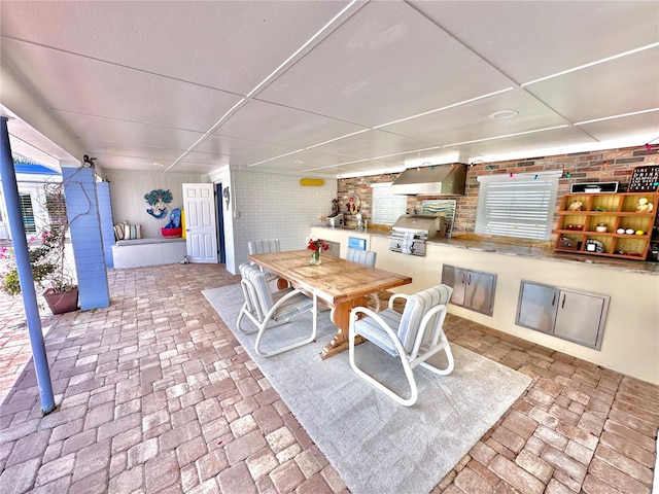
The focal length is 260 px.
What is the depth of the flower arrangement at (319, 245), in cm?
324.0
